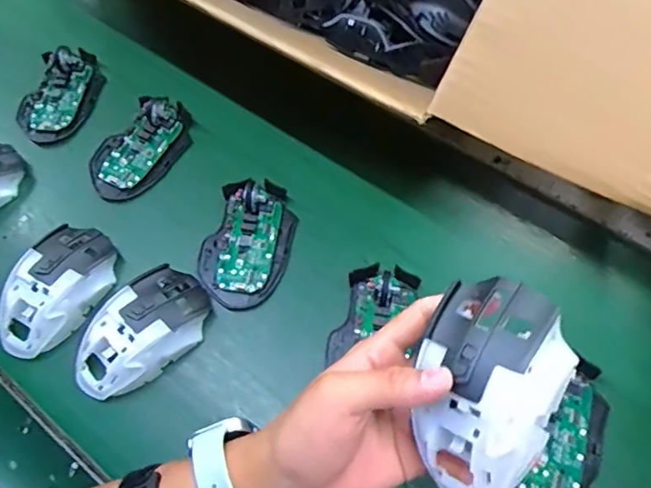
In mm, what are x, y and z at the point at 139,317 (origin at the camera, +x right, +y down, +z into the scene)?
(-140, 56, 405)

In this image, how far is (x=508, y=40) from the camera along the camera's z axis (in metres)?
0.34

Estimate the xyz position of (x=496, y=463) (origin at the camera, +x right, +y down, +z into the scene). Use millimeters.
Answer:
(81, 104, 262)

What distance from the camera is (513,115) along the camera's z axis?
0.36 meters

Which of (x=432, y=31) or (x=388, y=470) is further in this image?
(x=432, y=31)

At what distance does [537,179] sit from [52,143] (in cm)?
46.4

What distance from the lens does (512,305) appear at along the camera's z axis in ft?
0.90

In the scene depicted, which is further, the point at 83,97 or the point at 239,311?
the point at 83,97

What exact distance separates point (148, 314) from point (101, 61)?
12.70 inches

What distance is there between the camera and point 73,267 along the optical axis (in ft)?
1.42

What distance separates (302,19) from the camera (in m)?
0.49

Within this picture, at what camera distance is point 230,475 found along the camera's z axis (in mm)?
309

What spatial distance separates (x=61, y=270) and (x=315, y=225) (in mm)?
211

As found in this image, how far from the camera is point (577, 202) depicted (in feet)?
1.60

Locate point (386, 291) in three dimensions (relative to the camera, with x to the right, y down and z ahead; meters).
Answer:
(0.046, 0.037, 0.420)

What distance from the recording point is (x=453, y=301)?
11.62 inches

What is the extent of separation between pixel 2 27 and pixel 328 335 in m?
0.56

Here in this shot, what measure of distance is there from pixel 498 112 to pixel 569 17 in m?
0.07

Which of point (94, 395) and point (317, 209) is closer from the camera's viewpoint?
point (94, 395)

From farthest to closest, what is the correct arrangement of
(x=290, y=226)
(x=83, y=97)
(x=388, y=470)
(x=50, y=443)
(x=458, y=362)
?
(x=83, y=97) > (x=290, y=226) > (x=50, y=443) > (x=388, y=470) > (x=458, y=362)

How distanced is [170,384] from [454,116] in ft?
0.94

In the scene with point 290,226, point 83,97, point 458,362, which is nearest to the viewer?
point 458,362

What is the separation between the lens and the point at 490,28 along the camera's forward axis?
0.34 metres
